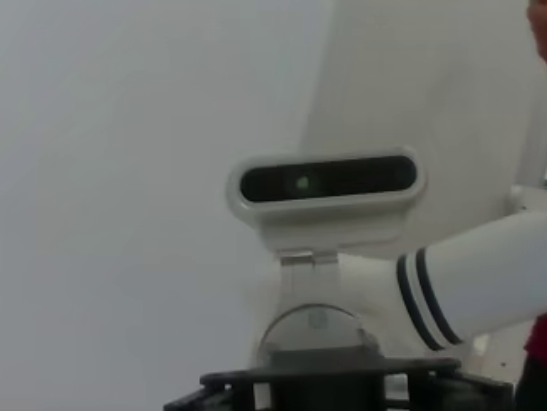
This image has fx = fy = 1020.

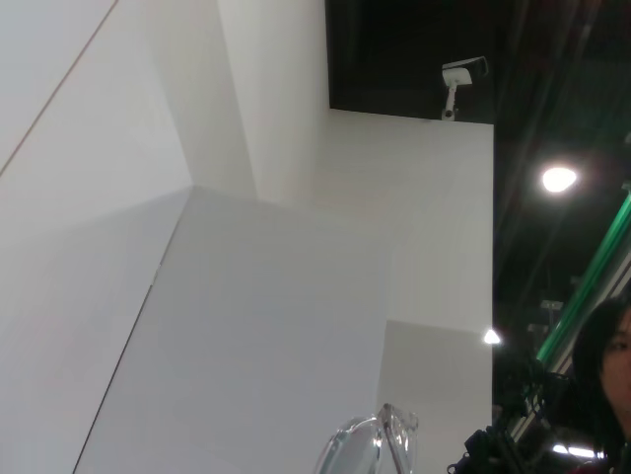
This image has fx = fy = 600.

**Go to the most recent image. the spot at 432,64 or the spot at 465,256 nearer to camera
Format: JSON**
{"result": "spot at 465,256"}

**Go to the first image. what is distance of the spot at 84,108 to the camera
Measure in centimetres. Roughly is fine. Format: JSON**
{"result_cm": 90}

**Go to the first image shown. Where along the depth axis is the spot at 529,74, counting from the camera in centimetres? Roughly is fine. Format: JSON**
{"result_cm": 170}

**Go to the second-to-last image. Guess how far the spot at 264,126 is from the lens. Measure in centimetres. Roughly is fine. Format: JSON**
{"result_cm": 92}

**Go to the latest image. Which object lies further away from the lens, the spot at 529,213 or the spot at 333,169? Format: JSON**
{"result": "spot at 529,213"}

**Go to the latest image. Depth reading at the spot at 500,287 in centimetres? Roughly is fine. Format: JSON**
{"result_cm": 480}

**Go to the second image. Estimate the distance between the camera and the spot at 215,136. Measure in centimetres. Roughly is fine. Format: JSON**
{"result_cm": 119}

